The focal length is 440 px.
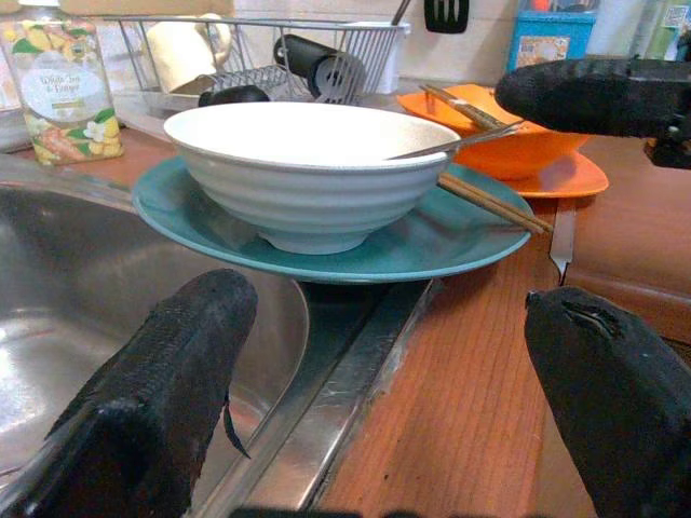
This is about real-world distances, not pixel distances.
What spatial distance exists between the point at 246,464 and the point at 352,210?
11.2 cm

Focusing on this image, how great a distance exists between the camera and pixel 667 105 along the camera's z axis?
6.85 inches

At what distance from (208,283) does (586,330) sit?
0.071 m

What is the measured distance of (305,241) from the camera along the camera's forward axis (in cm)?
22.5

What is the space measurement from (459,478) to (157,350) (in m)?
0.115

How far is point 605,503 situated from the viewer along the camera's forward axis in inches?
2.77

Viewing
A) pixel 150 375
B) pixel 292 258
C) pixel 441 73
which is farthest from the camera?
pixel 441 73

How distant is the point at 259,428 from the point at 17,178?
1.140 feet

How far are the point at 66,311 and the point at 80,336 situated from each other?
2.7 cm

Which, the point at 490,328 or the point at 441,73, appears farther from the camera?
the point at 441,73

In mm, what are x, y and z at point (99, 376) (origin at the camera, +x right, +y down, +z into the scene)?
(-35, 16, 61)

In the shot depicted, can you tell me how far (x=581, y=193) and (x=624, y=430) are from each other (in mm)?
318

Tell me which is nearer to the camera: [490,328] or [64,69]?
[490,328]

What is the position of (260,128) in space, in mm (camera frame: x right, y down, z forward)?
(-60, -89, 298)

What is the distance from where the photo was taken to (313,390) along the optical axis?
171 mm

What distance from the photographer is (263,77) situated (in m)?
0.564

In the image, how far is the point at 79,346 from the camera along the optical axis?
39.8 cm

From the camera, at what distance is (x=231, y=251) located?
0.664 ft

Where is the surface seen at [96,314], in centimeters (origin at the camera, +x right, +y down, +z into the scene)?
(-23.0, 5.0, 39.8)

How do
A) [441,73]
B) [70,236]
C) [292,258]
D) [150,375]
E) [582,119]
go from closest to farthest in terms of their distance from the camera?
[150,375] < [582,119] < [292,258] < [70,236] < [441,73]

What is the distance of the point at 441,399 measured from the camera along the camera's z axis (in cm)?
17.1

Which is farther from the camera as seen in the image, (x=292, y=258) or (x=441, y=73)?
(x=441, y=73)

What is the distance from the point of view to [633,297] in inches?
10.36
